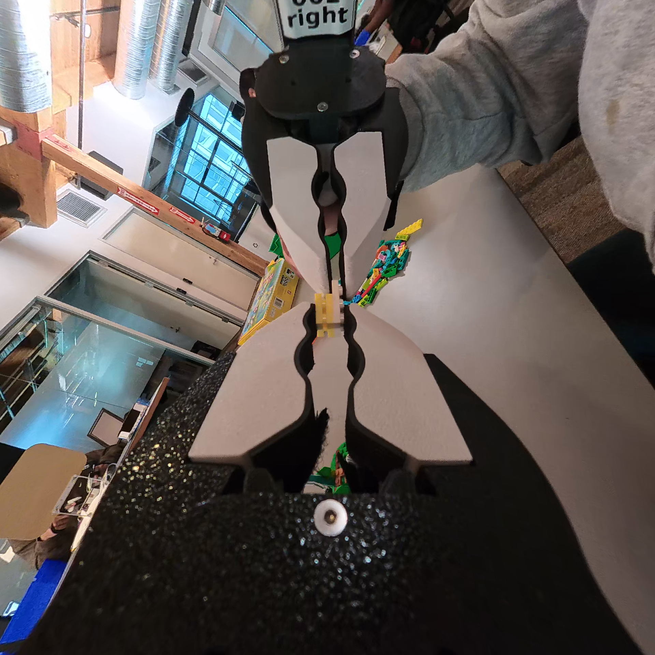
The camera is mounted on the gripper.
point [149, 110] depth: 4.1 metres
depth reading for point [14, 290]: 3.2 metres
viewer distance to point [148, 32]: 3.5 metres
farther target (point [44, 170], point [642, 597]): point [44, 170]
distance from point [357, 216] to point [149, 110]: 5.7 metres
